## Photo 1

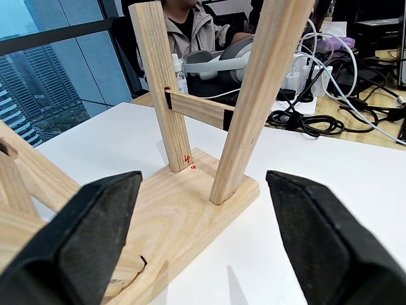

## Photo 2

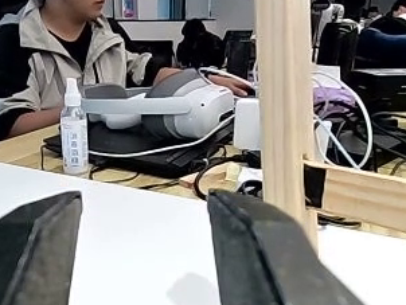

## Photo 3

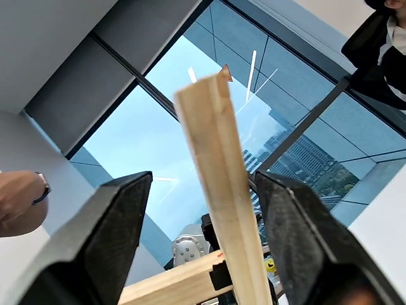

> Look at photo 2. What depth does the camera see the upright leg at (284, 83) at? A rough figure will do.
215 millimetres
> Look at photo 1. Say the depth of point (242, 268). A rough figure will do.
205 millimetres
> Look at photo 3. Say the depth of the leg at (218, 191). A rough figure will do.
86 millimetres
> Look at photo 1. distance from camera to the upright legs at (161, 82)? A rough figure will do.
228 millimetres
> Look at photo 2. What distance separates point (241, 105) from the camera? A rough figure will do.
649 millimetres
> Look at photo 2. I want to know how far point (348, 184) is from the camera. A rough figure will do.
216 millimetres
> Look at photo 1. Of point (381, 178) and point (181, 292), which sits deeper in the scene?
point (381, 178)
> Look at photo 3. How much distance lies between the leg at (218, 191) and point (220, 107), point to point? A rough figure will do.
36 millimetres
